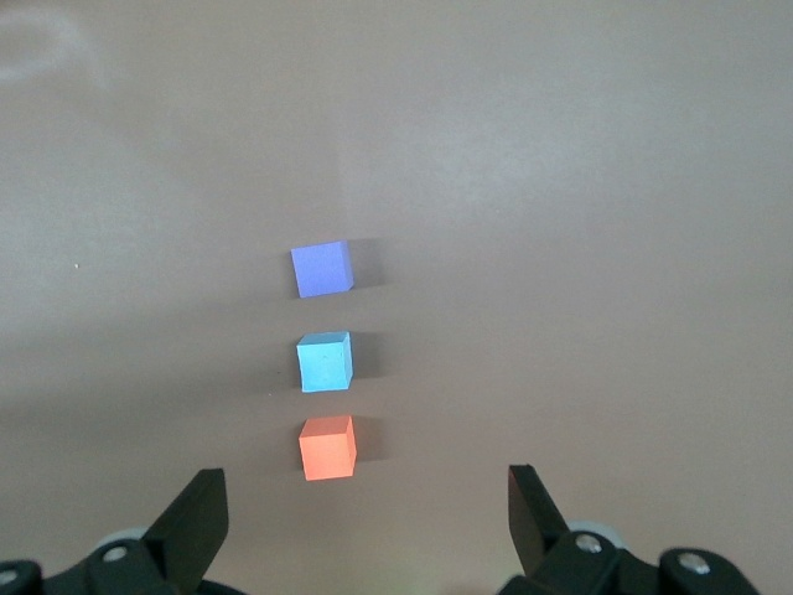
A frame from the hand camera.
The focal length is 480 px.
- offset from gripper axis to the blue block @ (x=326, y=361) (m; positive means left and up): 0.074, -0.064
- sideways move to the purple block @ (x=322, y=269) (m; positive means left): 0.077
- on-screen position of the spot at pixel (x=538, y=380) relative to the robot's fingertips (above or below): above
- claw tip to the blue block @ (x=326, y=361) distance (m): 0.430
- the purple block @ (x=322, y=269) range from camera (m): 0.574
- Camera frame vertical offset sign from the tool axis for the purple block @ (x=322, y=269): up
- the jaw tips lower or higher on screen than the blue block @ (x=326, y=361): lower
